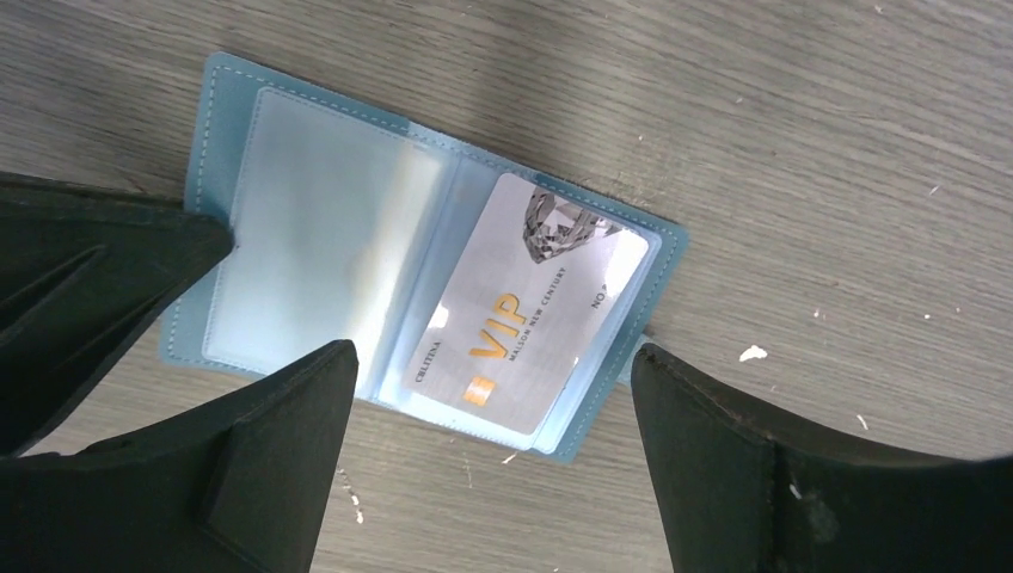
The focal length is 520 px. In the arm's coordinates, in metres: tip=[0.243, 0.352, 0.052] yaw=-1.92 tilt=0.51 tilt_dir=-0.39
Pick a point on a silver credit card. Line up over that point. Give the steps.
Silver credit card: pixel (526, 305)
Spot straight below the gripper: (489, 312)
Offset right in the image ~ 0.013 m
Offset up in the image ~ 0.003 m
Image right, in the arm's axes = (cos(yaw), sin(yaw)) = (cos(-1.92), sin(-1.92)) = (-0.342, -0.940)
Image up, in the arm's axes = (-sin(yaw), cos(yaw)) = (0.940, -0.342)
Move = offset right * image right + offset up * image up = 0.013 * (-0.342, -0.940) + 0.003 * (0.940, -0.342) = (-0.002, -0.013) m
Target = tip + move = (0.243, 0.352) + (-0.002, -0.013) = (0.241, 0.339) m
Distance to move = sqrt((-0.002)**2 + (-0.013)**2) = 0.013 m
Lined up to begin with (within 0.02 m)? 0.013 < 0.02, so yes
